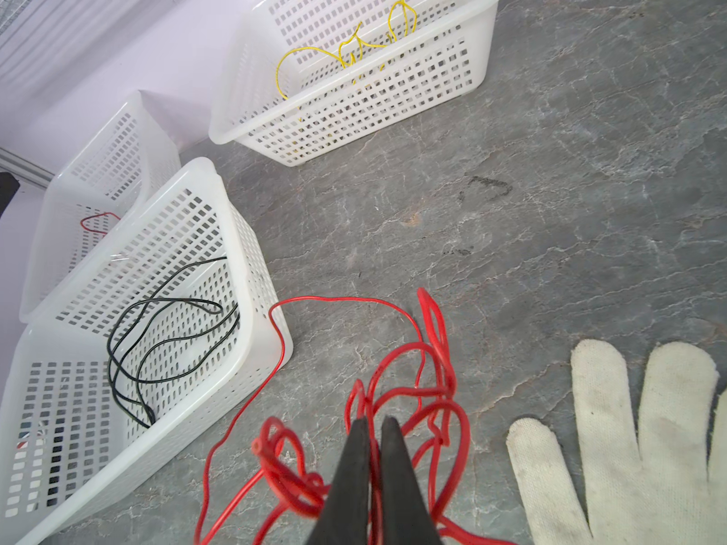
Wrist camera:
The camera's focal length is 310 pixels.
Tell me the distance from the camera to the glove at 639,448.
18.4 centimetres

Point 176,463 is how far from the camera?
35.7 centimetres

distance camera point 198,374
38.0 centimetres

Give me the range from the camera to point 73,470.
36.0 centimetres

